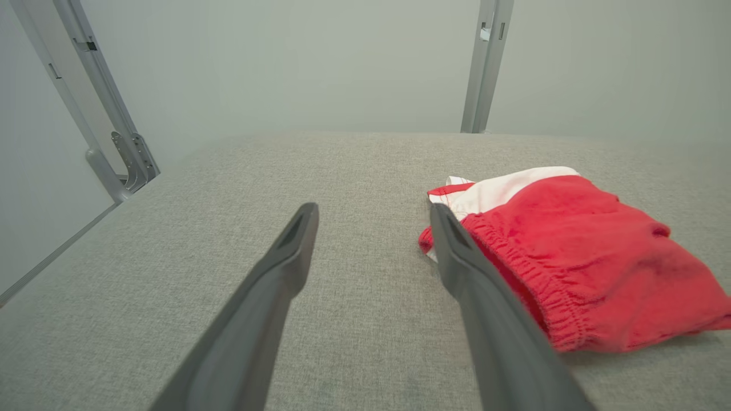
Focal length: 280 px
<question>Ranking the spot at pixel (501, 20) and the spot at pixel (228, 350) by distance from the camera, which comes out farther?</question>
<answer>the spot at pixel (501, 20)</answer>
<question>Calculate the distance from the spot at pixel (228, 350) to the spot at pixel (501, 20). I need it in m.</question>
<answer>0.776 meters</answer>
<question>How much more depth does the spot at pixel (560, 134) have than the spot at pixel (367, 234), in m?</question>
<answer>0.495 meters</answer>
